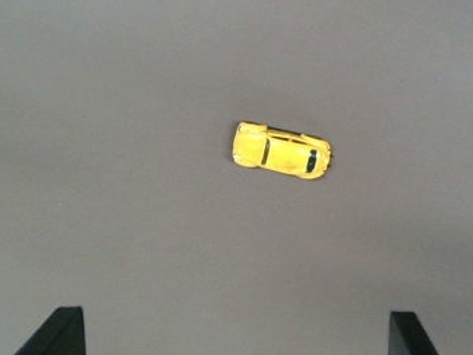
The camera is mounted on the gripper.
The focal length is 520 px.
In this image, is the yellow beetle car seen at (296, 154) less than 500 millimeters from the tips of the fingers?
Yes
